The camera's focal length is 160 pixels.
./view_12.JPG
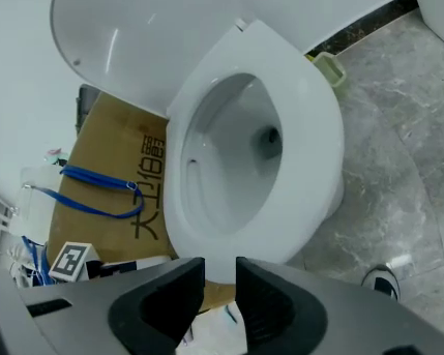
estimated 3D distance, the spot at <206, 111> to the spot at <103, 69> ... 29.3 cm
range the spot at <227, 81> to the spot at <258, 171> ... 23.5 cm
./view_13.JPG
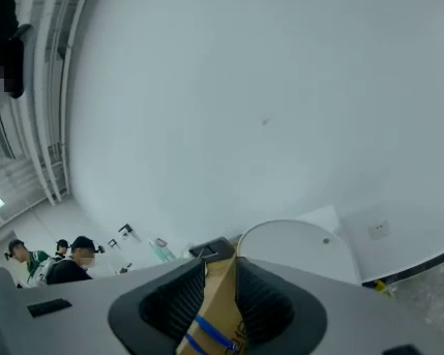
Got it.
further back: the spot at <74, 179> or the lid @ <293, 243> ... the spot at <74, 179>
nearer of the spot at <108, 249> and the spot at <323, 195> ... the spot at <323, 195>
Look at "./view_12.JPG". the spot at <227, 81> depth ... 28.9 cm
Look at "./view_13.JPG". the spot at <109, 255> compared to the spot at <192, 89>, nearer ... the spot at <192, 89>
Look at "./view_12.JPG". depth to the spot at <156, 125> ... 54.8 cm
